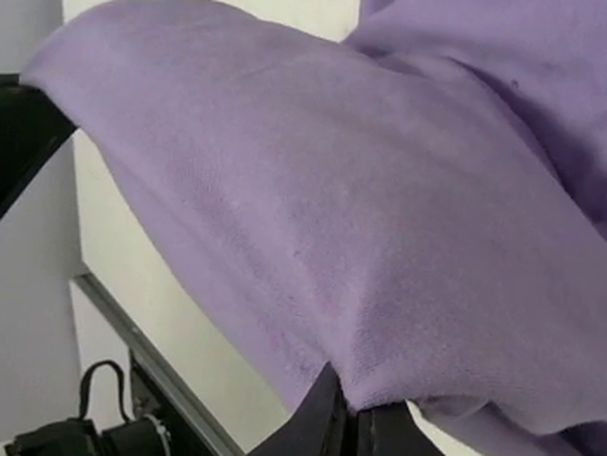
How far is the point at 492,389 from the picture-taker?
0.130 meters

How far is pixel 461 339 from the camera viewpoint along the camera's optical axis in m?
0.130

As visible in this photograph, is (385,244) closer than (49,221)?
Yes

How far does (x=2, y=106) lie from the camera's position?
0.269m

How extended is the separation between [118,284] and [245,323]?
2.112 ft

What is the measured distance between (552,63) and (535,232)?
0.115 metres

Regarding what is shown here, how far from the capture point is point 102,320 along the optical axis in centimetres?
81.1

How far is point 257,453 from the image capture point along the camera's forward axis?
90mm

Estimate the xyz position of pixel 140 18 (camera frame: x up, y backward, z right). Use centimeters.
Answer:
(7.5, -26.3, -5.8)

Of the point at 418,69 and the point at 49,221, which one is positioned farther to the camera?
the point at 49,221

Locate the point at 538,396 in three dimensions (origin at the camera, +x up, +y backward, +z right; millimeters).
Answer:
(-37, -142, 52)

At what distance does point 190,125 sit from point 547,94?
0.144 meters

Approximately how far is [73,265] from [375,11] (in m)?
0.673

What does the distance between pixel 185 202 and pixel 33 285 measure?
2.548 ft

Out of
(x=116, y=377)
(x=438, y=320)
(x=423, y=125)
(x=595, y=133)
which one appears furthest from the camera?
(x=116, y=377)

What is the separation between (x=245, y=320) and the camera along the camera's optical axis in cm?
16.2

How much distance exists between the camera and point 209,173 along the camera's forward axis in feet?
0.590

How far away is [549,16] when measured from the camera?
259 millimetres

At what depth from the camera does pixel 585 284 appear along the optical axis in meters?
0.171

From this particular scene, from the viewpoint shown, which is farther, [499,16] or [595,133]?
[499,16]

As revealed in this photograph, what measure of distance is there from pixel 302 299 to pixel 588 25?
174 millimetres

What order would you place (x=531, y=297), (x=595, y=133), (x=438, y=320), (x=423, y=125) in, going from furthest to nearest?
(x=595, y=133), (x=423, y=125), (x=531, y=297), (x=438, y=320)

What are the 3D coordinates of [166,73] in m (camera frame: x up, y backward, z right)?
(0.048, -0.226, -0.042)
